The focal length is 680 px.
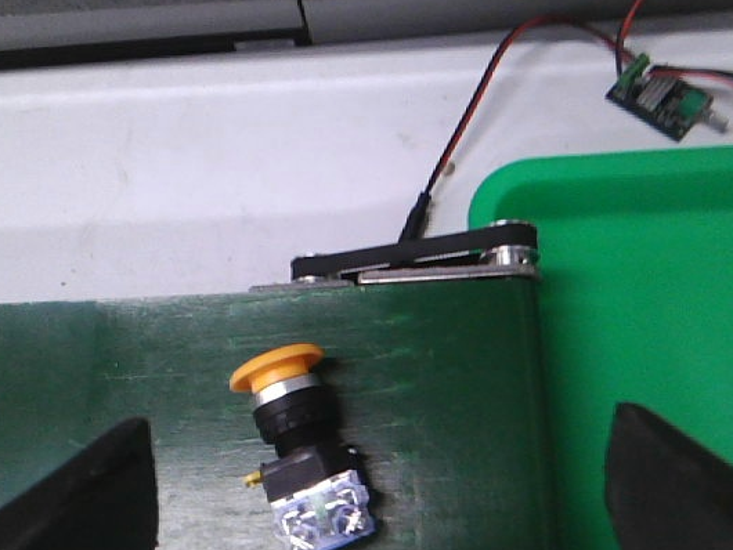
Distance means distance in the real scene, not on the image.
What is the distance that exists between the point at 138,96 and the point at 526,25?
239mm

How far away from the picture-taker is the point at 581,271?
358 millimetres

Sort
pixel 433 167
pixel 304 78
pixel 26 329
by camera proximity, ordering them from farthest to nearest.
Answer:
1. pixel 304 78
2. pixel 433 167
3. pixel 26 329

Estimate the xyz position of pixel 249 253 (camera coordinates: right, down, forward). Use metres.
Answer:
(-0.066, -0.012, 0.384)

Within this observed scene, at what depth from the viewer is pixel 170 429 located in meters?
0.284

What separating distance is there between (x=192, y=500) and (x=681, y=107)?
0.324m

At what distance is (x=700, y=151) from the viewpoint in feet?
1.127

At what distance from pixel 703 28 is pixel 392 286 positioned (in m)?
0.268

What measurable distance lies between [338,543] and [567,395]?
0.144 meters

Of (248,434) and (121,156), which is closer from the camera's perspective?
(248,434)

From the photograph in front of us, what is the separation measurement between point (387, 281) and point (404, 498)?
90 millimetres

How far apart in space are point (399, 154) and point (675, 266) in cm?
16.3

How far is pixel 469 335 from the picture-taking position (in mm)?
285

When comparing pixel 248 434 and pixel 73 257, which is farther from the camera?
pixel 73 257

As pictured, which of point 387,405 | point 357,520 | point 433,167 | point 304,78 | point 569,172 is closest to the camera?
point 357,520

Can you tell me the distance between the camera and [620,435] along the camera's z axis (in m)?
0.107

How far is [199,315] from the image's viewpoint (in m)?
0.299

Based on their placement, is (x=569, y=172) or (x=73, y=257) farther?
(x=73, y=257)

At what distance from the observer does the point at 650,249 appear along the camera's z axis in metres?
0.359

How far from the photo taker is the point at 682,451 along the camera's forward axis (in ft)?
0.305

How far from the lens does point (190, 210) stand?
39.8 cm

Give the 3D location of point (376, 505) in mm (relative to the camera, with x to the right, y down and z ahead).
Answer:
(4, 89, 265)

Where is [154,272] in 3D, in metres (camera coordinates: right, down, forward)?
(-0.119, -0.001, 0.385)
